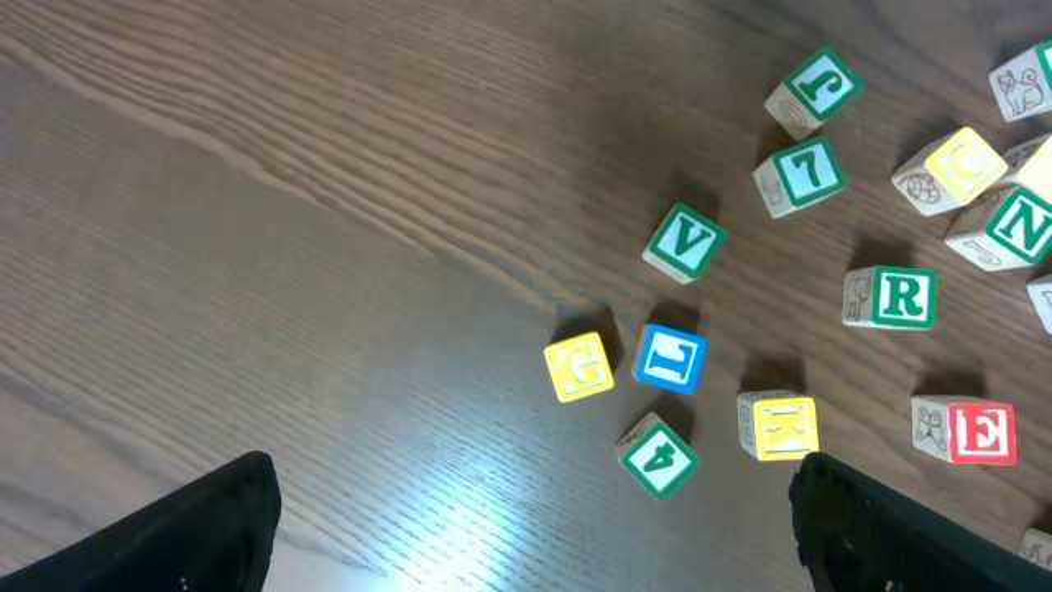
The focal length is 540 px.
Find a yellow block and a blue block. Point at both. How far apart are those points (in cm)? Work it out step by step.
Yellow block: pixel (576, 356), depth ≈ 27.6 cm
Blue block: pixel (669, 352), depth ≈ 27.2 cm
Gap across the image ≈ 4.7 cm
Depth gap = 27.6 - 27.2 = 0.4 cm
Total distance = sqrt(gap across the image^2 + depth gap^2) = sqrt(4.7^2 + 0.4^2) = 4.7 cm
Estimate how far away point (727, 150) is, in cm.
30.4
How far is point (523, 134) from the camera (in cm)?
31.5
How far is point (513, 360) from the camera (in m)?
0.309
